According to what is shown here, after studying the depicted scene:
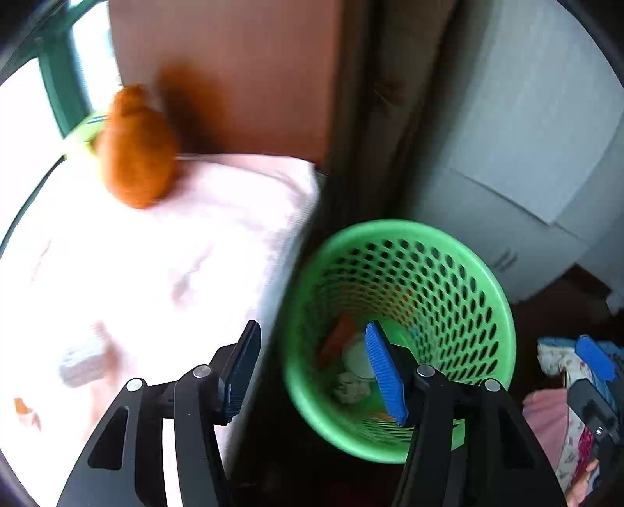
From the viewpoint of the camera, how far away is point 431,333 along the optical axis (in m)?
0.36

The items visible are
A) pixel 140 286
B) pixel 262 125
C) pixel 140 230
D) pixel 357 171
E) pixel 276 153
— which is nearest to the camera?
pixel 140 286

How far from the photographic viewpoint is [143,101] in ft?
0.53

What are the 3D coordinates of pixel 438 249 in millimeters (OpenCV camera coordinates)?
(164, -21, 280)

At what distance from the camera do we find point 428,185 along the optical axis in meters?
0.48

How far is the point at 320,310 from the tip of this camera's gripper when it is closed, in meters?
0.18

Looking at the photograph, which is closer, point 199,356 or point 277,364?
point 199,356

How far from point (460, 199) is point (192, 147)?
54.0cm

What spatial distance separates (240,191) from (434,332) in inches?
14.01

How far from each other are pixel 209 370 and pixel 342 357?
0.34 m

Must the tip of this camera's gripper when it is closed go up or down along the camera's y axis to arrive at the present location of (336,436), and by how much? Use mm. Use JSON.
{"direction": "down", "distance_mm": 96}

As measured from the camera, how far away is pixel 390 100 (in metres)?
0.40

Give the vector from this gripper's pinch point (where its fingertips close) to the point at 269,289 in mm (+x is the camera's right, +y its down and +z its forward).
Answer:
(-31, -17, 45)

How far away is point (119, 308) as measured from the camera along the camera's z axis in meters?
0.16

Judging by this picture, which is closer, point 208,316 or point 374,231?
point 208,316

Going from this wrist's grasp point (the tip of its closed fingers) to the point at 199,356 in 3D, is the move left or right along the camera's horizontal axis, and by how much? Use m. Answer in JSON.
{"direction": "left", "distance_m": 0.076}

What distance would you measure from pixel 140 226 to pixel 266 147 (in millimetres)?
163

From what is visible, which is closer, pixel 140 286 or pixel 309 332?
pixel 140 286

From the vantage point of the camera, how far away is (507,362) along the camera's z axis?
0.608 feet

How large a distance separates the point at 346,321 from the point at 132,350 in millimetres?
323

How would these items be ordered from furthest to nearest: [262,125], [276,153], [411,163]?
[411,163] > [276,153] > [262,125]

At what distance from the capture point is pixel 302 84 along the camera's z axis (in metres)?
0.17

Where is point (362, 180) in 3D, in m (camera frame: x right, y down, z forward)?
(0.144, -0.238, 0.638)

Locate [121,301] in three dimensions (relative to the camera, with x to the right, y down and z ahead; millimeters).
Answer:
(-166, 31, 160)

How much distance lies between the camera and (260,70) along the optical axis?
166mm

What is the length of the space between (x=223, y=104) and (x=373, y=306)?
0.37 m

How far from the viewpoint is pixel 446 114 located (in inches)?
14.05
